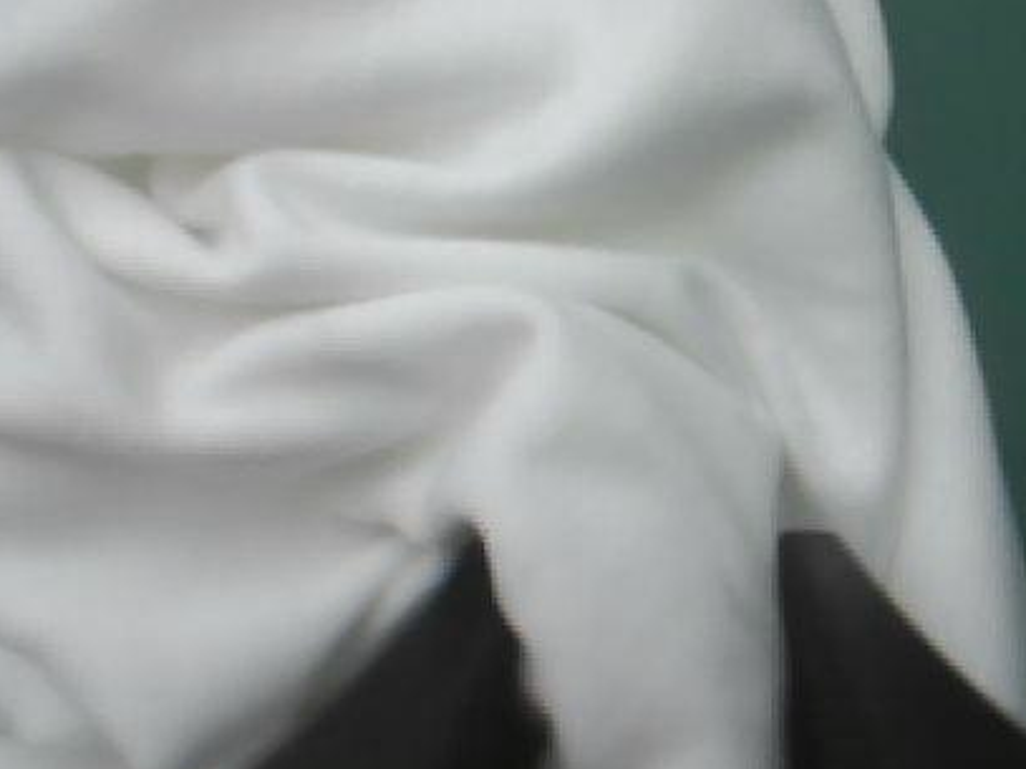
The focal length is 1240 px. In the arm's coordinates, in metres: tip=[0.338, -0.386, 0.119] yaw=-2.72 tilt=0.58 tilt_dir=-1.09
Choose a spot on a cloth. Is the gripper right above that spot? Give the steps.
Cloth: pixel (374, 160)
Where the gripper would land: (669, 620)
Error right in the picture: about -0.026 m
Error up in the picture: about 0.044 m
Picture right, in the arm's axes = (cos(yaw), sin(yaw)) = (cos(-2.72), sin(-2.72)) = (-0.912, -0.409)
Picture up, in the arm's axes = (-sin(yaw), cos(yaw)) = (0.409, -0.912)
Move = error right * picture right + error up * picture up = -0.026 * (-0.912, -0.409) + 0.044 * (0.409, -0.912) = (0.042, -0.029) m
Goal = tip + move = (0.338, -0.386) + (0.042, -0.029) = (0.380, -0.415) m
Distance to move = sqrt(0.042^2 + (-0.029)^2) = 0.051 m
Lined up (within 0.02 m)? 0.051 >= 0.02, so no
